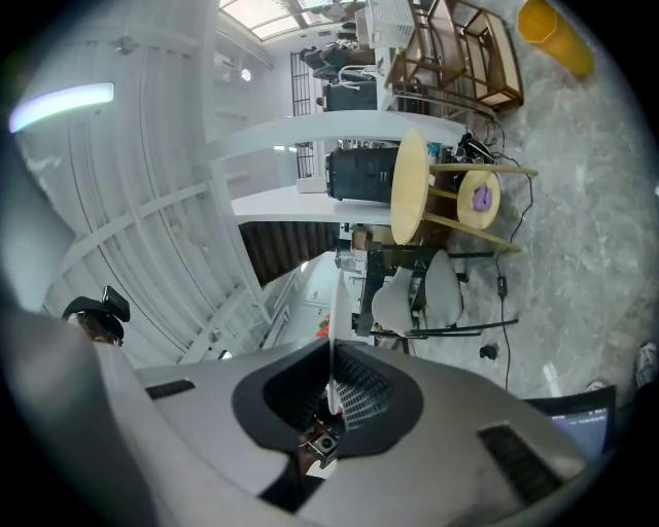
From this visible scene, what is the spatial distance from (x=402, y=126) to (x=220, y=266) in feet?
8.641

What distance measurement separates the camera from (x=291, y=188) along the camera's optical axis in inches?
130.82

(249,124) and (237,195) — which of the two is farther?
(237,195)

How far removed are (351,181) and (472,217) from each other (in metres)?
1.166

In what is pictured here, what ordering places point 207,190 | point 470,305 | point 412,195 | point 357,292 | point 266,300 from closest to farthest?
point 412,195
point 470,305
point 207,190
point 266,300
point 357,292

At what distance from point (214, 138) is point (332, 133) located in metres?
1.352

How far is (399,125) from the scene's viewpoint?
0.892m

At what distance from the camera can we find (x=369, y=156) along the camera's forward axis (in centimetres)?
135.6

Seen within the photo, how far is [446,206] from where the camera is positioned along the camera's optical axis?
1160 mm

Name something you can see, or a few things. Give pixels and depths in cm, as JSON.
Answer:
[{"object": "round yellow table", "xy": [411, 186], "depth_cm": 58.7}]

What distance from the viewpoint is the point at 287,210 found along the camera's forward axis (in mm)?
1849

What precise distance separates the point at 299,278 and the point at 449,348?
149.82 inches

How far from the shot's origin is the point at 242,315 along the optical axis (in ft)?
8.059

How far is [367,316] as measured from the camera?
4.965ft

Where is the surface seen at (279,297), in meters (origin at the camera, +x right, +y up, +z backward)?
(-1.122, -0.831, -3.290)

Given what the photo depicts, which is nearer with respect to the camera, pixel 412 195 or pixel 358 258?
pixel 412 195

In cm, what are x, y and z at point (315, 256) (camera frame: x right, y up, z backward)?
(-34.6, 8.2, -359.4)

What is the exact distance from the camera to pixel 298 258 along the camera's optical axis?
3.262 m
